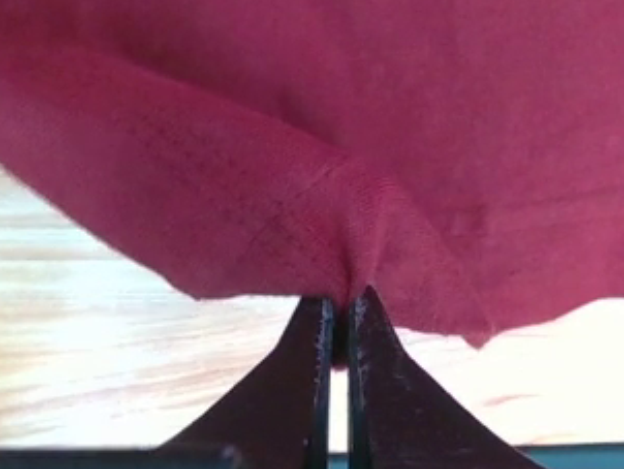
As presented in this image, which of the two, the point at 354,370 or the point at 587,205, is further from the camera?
the point at 587,205

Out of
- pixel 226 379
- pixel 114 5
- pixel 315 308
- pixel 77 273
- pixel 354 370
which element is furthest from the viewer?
pixel 226 379

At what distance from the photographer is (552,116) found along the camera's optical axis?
179 millimetres

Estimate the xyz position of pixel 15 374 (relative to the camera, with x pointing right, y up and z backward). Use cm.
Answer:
(-7.2, -3.4, -19.9)

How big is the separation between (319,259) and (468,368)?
3.05 inches

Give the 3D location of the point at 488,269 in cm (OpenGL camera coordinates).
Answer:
(4.4, -0.9, -19.8)

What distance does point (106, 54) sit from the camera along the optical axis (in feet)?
0.526

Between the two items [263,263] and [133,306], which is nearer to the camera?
[263,263]

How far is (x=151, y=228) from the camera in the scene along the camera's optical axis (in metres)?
0.176

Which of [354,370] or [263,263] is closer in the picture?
[354,370]

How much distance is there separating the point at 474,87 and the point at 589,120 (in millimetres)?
30

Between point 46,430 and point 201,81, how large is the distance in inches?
4.03

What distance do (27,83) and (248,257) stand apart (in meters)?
0.055

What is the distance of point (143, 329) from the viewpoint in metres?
0.197

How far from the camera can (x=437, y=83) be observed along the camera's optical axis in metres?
0.172

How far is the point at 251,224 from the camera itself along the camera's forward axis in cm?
16.8

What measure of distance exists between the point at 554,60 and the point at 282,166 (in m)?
0.064

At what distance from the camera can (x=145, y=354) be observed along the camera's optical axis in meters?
0.201

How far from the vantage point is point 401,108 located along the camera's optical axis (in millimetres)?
174

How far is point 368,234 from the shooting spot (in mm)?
169

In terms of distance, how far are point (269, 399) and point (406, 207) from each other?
0.098 m

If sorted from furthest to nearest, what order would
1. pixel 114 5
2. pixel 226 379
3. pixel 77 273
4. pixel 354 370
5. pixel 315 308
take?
pixel 226 379
pixel 77 273
pixel 114 5
pixel 315 308
pixel 354 370

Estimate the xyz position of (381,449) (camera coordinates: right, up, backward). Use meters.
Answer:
(0.007, -0.021, -0.078)
